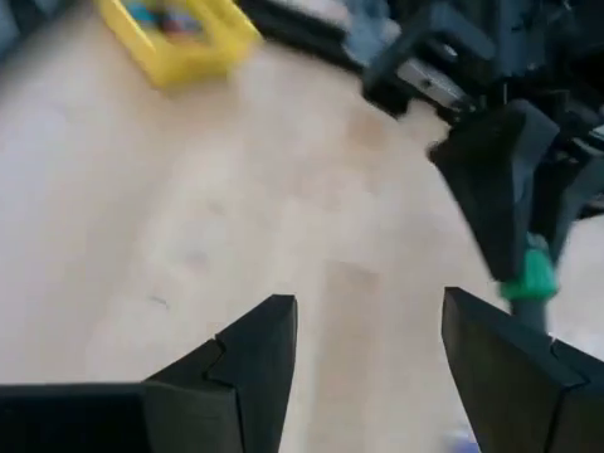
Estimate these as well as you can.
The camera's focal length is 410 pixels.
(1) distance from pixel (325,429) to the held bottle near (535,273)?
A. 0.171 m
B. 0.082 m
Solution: A.
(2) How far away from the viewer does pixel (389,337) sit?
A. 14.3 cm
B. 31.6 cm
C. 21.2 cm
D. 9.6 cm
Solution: B.
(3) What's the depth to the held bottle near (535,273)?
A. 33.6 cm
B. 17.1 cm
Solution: B.
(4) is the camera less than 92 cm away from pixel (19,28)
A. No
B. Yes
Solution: B.
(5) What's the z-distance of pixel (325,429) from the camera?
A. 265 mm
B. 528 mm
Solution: A.
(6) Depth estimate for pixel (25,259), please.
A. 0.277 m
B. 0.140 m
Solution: A.
